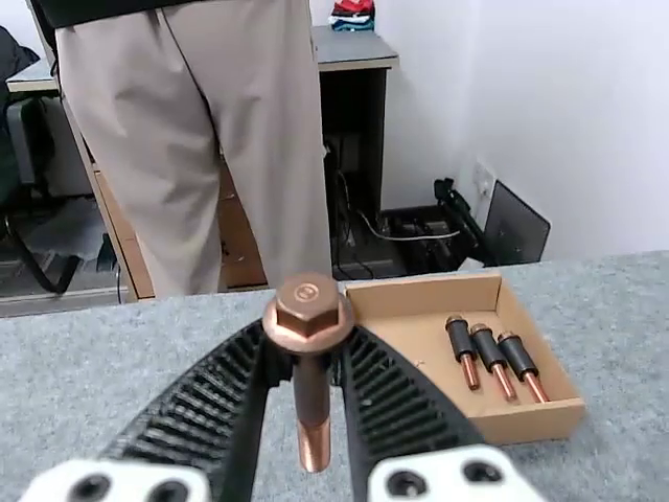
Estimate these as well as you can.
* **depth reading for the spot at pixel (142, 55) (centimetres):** 67.1
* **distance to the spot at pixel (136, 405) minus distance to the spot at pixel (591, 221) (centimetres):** -64.4
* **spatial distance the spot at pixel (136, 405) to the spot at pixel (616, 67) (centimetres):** 103.3
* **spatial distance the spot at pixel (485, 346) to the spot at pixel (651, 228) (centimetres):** 68.1
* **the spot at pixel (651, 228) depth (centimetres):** 89.2
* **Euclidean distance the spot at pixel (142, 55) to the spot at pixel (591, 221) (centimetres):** 96.9
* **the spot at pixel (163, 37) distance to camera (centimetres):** 67.5
